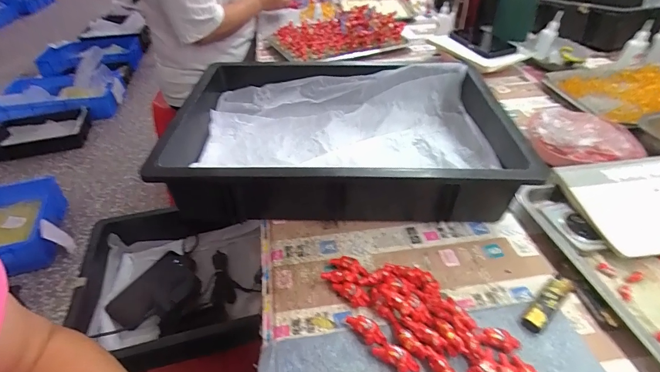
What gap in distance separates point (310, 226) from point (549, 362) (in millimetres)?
278

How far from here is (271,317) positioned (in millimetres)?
363

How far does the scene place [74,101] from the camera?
2.172 metres

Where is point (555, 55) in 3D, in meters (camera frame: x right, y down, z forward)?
(0.472, -0.274, 0.763)

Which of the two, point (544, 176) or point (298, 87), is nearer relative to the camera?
point (544, 176)

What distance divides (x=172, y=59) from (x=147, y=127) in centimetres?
120.9

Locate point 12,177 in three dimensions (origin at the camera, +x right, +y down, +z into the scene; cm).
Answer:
(-161.1, -4.3, 177.2)

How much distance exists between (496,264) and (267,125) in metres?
0.408

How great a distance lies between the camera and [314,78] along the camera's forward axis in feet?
2.015

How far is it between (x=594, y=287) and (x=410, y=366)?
210mm

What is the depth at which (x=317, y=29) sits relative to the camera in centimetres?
96.0

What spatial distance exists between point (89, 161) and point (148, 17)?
36.41 inches

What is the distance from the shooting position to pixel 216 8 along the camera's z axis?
104.3cm

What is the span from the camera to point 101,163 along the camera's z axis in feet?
5.756

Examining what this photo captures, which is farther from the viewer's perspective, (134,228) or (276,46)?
(276,46)

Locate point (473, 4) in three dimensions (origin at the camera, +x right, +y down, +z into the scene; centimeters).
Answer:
(33.9, -42.9, 85.3)

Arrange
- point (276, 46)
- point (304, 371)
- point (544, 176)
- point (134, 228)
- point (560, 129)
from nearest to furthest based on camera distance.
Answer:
point (304, 371) → point (544, 176) → point (560, 129) → point (134, 228) → point (276, 46)

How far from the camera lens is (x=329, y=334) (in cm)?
34.6

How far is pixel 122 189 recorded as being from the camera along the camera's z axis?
1606 millimetres

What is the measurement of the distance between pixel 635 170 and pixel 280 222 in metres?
0.468

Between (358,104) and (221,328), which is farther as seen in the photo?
(358,104)

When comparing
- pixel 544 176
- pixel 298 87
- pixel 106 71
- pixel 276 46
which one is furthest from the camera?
pixel 106 71

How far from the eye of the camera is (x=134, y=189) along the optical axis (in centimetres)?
161.3
